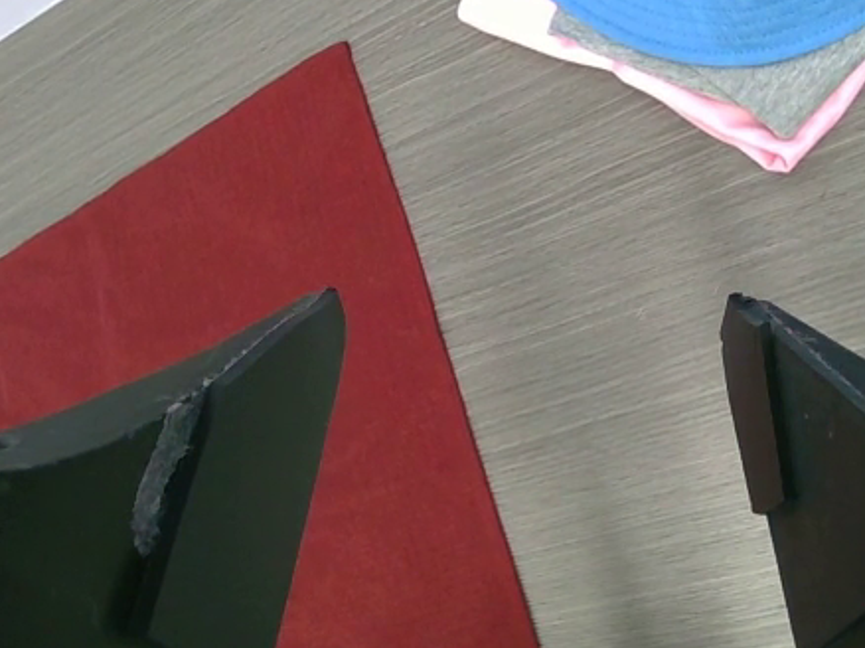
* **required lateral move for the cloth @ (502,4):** left
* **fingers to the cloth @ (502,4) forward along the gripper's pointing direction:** 28.0 cm
